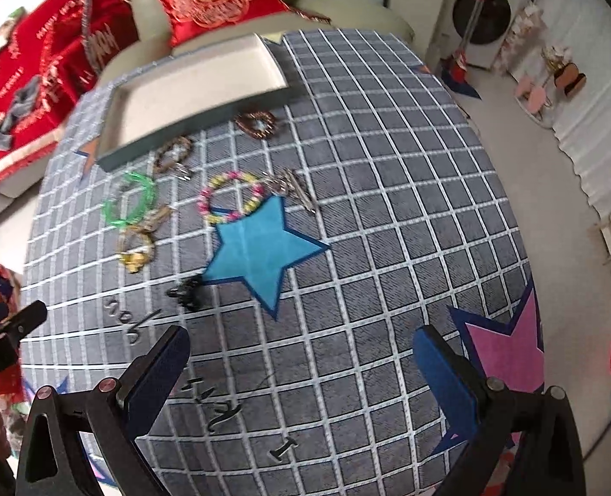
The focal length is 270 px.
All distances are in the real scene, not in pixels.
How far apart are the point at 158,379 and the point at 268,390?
6.38 inches

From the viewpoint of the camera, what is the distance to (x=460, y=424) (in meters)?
0.062

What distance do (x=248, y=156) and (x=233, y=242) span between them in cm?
10.9

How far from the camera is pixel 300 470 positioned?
0.618ft

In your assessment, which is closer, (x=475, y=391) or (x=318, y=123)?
(x=475, y=391)

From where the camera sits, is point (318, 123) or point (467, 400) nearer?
point (467, 400)

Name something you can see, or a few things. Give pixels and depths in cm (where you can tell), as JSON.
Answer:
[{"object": "small black clip", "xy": [187, 292], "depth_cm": 23.5}, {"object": "braided brown ring", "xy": [172, 155]}, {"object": "shallow white tray", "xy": [135, 102], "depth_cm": 34.8}, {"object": "green bangle", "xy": [129, 213]}, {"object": "yellow hair tie", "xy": [135, 247]}, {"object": "pastel bead bracelet", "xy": [230, 215]}]

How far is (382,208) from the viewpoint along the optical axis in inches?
10.85

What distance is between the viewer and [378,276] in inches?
9.93

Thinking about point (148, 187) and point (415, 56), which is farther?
point (415, 56)

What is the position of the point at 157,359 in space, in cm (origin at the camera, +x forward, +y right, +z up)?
(8.0, -5.5, -4.1)

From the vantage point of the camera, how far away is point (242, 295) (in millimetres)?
246

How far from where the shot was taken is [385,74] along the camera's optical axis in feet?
1.177

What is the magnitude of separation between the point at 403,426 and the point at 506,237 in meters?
0.251

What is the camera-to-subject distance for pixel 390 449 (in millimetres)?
194

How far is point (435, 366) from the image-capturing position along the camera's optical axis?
86mm

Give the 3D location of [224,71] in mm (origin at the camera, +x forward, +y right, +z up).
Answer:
(360, -134, 301)

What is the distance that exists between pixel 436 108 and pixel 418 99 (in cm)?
3.1
